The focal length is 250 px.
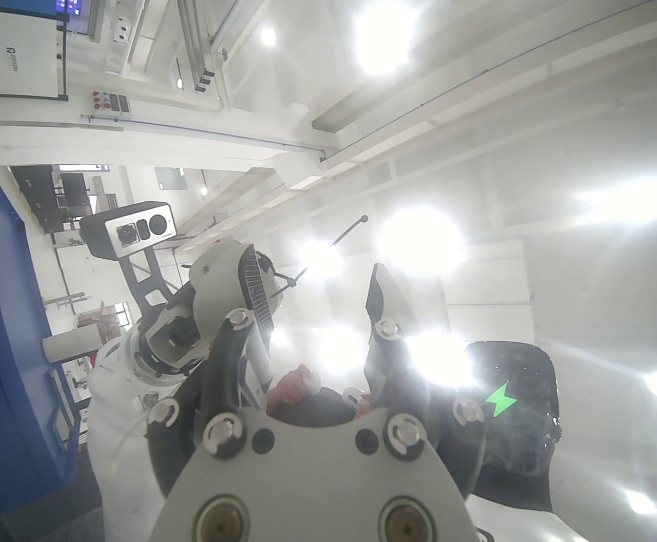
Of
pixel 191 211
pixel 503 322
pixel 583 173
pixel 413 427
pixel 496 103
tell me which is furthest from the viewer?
pixel 191 211

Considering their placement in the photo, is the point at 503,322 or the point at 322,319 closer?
the point at 503,322

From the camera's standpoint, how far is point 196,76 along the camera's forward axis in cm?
385.2

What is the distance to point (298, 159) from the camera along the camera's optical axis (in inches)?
200.91

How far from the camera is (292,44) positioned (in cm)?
398.9

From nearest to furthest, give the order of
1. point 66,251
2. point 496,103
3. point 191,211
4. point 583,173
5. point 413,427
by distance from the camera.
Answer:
point 413,427 < point 583,173 < point 496,103 < point 66,251 < point 191,211

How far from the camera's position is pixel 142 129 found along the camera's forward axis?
3.390 m

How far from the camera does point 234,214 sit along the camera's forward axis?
7400 millimetres

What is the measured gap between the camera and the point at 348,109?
15.658 ft

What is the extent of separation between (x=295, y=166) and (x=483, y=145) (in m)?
3.516

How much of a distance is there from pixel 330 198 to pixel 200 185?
4.127m

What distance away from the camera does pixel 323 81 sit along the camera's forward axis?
14.239 ft

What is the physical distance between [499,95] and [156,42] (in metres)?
5.965

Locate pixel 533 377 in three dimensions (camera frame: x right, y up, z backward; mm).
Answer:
(356, -178, -387)

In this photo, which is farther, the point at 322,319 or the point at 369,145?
the point at 322,319

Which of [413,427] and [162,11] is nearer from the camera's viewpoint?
[413,427]

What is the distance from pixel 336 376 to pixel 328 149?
5775 millimetres

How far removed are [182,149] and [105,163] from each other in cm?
118.9

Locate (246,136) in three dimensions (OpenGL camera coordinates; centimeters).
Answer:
(-131.6, 240.7, -434.9)

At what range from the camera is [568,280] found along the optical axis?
3.716 m

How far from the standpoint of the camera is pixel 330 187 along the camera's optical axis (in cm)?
622.3

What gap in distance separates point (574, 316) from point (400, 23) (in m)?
5.293

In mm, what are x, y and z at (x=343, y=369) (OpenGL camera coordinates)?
(639, -2643, -6518)
